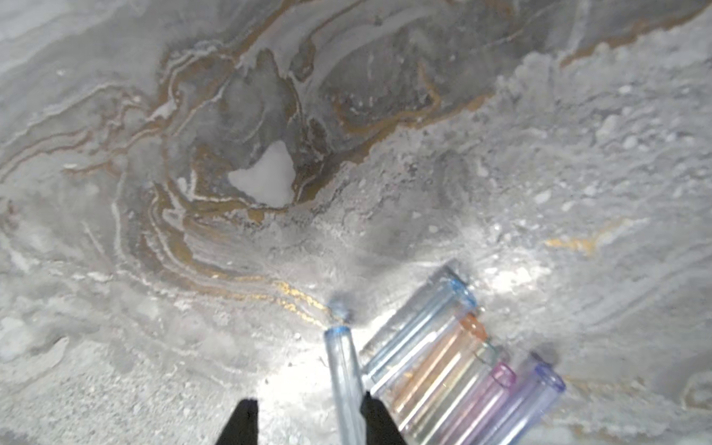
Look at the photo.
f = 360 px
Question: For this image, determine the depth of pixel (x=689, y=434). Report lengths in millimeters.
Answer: 138

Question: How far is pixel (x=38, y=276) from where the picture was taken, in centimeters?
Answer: 12.2

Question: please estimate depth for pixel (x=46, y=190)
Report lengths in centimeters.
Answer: 11.2

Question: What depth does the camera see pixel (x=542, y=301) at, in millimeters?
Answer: 122

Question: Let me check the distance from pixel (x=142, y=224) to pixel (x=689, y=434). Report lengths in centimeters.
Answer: 20.1

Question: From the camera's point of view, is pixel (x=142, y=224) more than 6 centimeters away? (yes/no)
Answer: yes

